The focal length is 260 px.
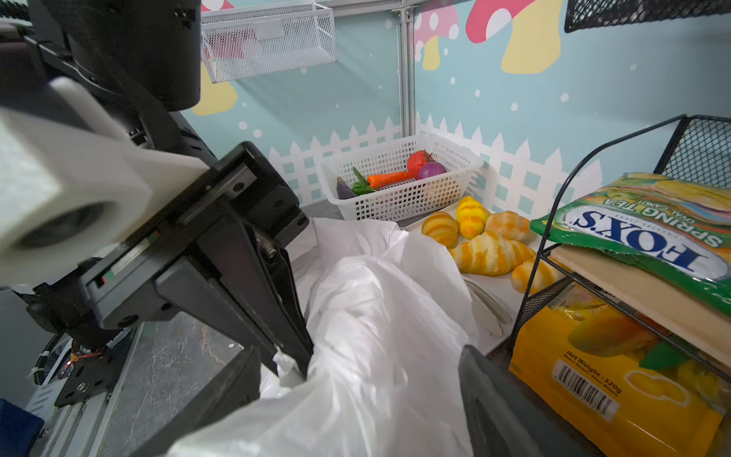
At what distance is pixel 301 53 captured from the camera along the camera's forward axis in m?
0.52

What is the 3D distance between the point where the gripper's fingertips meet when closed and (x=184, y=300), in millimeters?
80

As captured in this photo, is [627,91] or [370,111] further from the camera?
[370,111]

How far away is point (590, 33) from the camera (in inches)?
14.00

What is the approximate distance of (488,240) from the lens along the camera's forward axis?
43.7cm

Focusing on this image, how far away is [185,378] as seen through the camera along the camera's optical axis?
367 mm

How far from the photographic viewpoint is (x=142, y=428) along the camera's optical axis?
32.3cm

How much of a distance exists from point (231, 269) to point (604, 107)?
19.94 inches

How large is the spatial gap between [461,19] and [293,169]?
526 mm

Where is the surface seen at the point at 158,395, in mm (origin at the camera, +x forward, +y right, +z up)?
(354, -278, -229)

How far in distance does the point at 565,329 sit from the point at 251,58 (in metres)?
0.62

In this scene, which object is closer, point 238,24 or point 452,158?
point 238,24

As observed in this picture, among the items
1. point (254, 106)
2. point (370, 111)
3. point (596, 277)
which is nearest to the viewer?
point (596, 277)

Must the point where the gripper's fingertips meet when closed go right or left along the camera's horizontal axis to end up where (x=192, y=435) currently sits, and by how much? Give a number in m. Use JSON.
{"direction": "left", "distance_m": 0.038}

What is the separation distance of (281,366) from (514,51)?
1.897 feet

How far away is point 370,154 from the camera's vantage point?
723 mm

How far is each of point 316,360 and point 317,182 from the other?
71.2cm

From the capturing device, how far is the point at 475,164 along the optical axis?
55.2 cm

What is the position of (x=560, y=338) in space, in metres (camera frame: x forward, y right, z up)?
(0.264, 0.208, -0.116)

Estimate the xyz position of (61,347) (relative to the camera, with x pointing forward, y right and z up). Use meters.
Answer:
(0.442, -0.515, -0.208)

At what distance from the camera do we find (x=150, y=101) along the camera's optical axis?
5.15 inches

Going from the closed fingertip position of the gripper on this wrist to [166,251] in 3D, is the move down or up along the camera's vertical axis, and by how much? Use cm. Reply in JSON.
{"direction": "up", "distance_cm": 3.6}

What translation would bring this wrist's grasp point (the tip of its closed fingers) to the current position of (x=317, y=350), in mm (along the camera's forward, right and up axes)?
(21, -18, -5)

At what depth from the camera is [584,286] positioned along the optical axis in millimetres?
217

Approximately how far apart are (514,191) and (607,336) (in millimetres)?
338

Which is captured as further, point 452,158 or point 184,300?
point 452,158

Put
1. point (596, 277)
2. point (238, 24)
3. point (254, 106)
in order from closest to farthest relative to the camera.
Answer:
point (596, 277), point (238, 24), point (254, 106)
